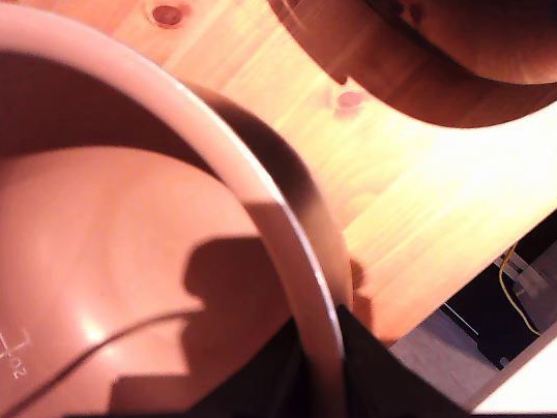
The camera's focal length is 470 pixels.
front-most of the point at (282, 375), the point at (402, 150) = The point at (282, 375).
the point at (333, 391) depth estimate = 10.1 centimeters.
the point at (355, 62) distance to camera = 33.2 centimeters.
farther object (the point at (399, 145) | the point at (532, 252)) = The point at (532, 252).
